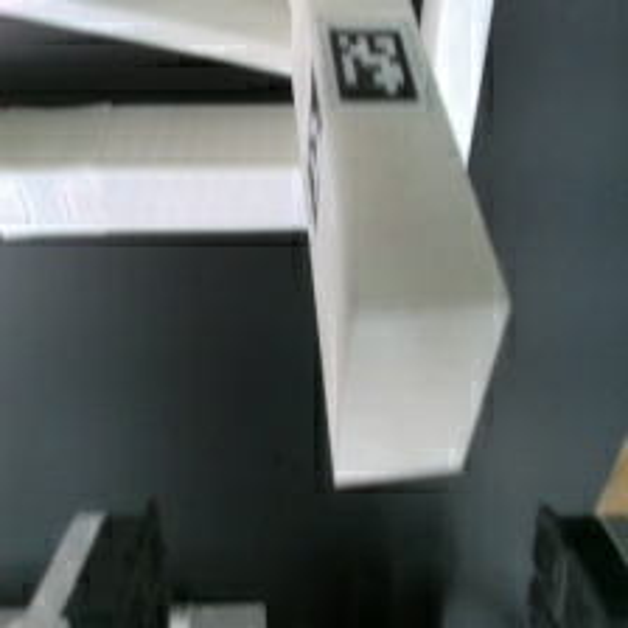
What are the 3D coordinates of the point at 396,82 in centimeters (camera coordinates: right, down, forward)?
(2.0, -3.2, 11.3)

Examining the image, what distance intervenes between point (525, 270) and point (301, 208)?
5.85 inches

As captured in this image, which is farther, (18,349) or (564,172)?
(18,349)

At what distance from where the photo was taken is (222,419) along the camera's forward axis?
326 millimetres

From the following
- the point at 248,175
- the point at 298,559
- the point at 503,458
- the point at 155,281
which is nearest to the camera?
the point at 248,175

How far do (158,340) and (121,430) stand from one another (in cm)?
6.8

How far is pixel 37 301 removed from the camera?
0.903 feet

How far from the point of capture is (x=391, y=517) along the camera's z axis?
0.387 metres

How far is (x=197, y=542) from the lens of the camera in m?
0.397

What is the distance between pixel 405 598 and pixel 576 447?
0.605 feet

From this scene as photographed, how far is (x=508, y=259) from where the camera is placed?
0.270 metres

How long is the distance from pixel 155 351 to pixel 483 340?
253 mm

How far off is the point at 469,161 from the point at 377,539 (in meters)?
0.231

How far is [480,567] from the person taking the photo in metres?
0.426

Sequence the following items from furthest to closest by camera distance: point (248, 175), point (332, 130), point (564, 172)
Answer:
point (564, 172)
point (248, 175)
point (332, 130)

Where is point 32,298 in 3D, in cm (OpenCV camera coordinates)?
(-17.6, -0.4, 27.4)

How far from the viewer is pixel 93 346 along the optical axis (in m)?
0.292

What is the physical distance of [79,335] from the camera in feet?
0.943

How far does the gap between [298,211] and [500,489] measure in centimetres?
25.1

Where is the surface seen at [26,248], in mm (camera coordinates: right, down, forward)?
(-169, -20, 258)

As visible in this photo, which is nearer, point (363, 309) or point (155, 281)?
point (363, 309)

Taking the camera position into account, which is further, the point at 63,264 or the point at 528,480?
the point at 528,480

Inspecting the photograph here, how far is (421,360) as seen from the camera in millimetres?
87
